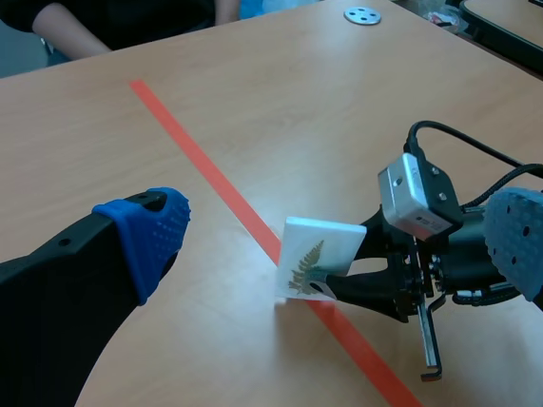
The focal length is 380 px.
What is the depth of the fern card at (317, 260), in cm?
29.3
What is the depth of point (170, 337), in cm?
31.1
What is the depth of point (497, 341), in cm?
33.6
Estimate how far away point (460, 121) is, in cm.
55.7
